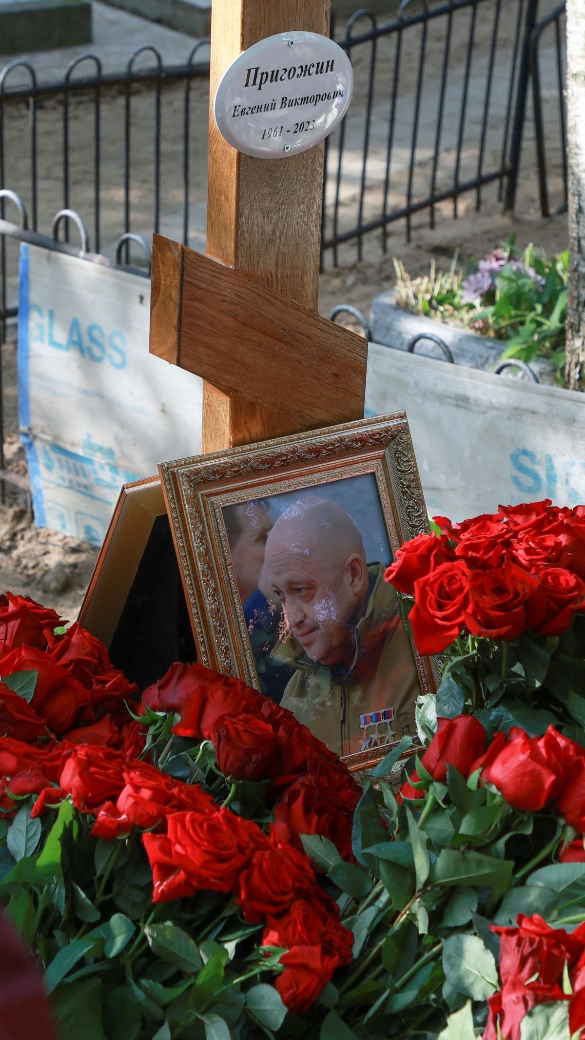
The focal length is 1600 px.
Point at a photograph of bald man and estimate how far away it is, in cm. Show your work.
Location: (339, 630)
Opposite edges: (299, 497), (372, 747)
Span in pixels = √((372 − 299)² + (747 − 497)²) = 260 px
Actual span ≈ 29.6 cm
Depth = focal length × actual span / span in pixels = 1600 × 29.6 / 260 = 182.2 cm
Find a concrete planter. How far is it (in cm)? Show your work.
Location: (451, 334)
Opposite edges: (370, 315), (555, 376)
Span in pixels = √((555 − 370)² + (376 − 315)²) = 195 px
Actual span ≈ 44.0 cm
Depth = focal length × actual span / span in pixels = 1600 × 44.0 / 195 = 361.0 cm
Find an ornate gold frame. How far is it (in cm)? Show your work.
Location: (262, 480)
Opposite edges: (187, 602), (402, 412)
Span in pixels = √((402 − 187)² + (602 − 412)²) = 287 px
Actual span ≈ 31.9 cm
Depth = focal length × actual span / span in pixels = 1600 × 31.9 / 287 = 177.8 cm
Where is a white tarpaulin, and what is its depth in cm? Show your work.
Location: (92, 390)
Opposite edges: (76, 257), (101, 540)
Span in pixels = √((101 − 76)² + (540 − 257)²) = 284 px
Actual span ≈ 52.3 cm
Depth = focal length × actual span / span in pixels = 1600 × 52.3 / 284 = 294.6 cm
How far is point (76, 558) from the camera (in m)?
3.341
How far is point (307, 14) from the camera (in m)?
1.708
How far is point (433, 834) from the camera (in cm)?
138.9
